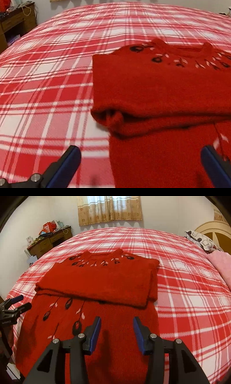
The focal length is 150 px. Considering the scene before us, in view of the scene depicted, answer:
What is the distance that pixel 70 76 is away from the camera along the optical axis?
0.263m

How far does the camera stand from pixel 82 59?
1.002ft

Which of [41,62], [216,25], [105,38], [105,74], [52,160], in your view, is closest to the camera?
[52,160]

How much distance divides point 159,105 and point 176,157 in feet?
0.204

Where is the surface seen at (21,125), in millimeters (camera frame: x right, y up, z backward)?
(-150, -44, -186)

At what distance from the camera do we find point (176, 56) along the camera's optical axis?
0.931ft

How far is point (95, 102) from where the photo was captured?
6.96 inches

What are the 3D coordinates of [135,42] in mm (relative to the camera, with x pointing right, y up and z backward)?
(46, 127, -339)

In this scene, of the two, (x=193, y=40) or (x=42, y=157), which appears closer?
(x=42, y=157)

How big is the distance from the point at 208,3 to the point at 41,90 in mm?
2383

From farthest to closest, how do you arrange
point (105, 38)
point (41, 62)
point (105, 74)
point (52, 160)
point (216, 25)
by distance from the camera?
point (216, 25), point (105, 38), point (41, 62), point (105, 74), point (52, 160)

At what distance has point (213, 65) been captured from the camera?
0.836 feet

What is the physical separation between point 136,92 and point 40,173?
0.504ft

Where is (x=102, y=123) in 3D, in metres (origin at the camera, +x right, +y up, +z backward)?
(-0.015, -0.034, -0.165)

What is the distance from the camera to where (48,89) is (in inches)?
9.53

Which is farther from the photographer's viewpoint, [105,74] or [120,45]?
[120,45]

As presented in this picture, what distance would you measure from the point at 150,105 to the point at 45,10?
2385mm

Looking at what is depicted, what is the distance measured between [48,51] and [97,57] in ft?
0.631

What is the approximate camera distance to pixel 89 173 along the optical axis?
0.432 feet

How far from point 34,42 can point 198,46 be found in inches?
20.62

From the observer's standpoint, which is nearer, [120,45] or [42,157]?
[42,157]

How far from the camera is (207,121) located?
15.0cm

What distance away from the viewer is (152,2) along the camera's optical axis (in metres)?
1.678
